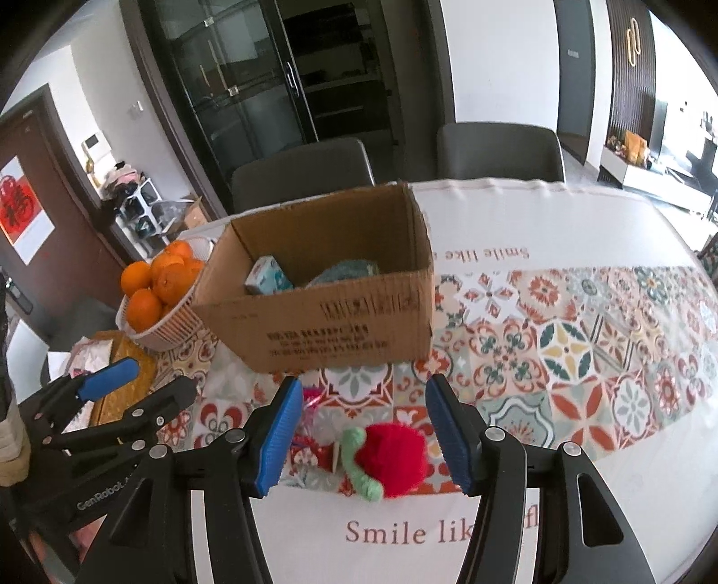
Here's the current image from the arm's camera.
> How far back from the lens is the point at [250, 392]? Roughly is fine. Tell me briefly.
From where the picture was taken, the point at [250, 392] is about 336 millimeters away.
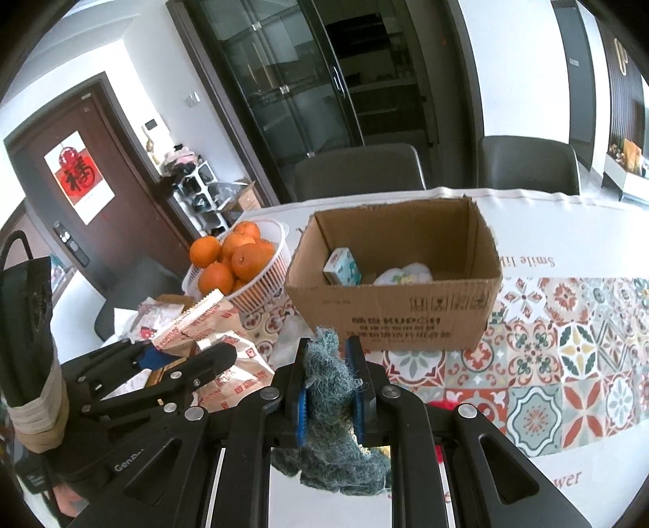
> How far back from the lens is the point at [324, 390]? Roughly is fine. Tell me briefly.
From where the picture was taken, the point at [324, 390] is about 84 millimeters away.
